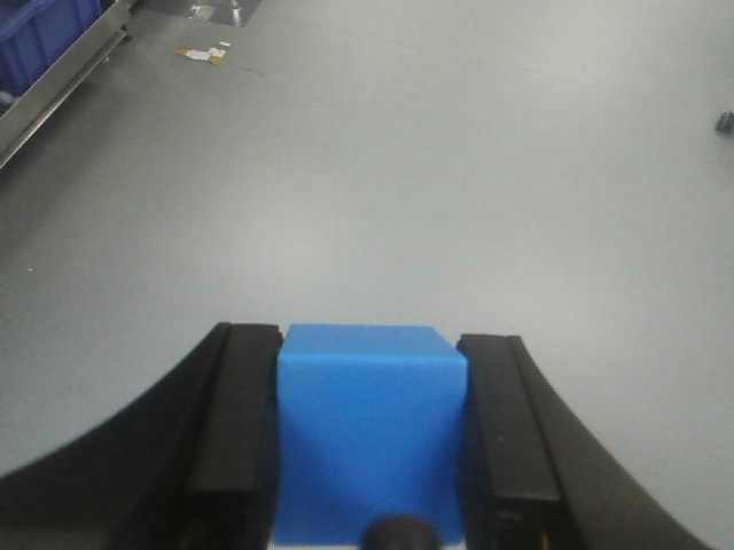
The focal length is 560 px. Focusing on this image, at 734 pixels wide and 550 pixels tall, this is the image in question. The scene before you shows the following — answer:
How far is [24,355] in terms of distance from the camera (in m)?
1.140

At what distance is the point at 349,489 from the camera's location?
0.368 feet

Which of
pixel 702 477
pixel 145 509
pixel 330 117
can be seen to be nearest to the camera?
pixel 145 509

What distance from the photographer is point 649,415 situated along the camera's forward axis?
112.8 centimetres

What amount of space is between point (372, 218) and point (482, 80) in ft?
2.026

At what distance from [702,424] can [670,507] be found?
0.612 feet

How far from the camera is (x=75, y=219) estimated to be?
133.3 cm

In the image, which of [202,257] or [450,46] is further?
[450,46]

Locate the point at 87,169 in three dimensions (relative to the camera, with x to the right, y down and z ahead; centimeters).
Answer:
(-66.0, -20.5, 141.9)

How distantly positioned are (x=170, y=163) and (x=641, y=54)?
145.6cm

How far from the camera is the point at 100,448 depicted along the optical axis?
8.0cm

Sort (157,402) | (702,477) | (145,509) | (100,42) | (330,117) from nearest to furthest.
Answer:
(145,509), (157,402), (702,477), (100,42), (330,117)

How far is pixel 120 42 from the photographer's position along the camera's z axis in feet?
5.327

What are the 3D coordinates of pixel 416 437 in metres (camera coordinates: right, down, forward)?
(0.012, 0.036, 0.110)

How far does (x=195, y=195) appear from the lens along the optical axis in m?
1.394

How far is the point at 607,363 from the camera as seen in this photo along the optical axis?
1.189 meters

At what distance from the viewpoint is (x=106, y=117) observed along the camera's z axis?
1.524m

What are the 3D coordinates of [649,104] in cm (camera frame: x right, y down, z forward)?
(85.5, -42.4, 165.2)

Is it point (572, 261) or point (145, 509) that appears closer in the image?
point (145, 509)

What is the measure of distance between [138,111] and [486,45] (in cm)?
105.8

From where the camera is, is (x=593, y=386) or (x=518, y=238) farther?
(x=518, y=238)

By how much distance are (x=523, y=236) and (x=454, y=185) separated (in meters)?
0.219

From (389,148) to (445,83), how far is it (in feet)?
1.045
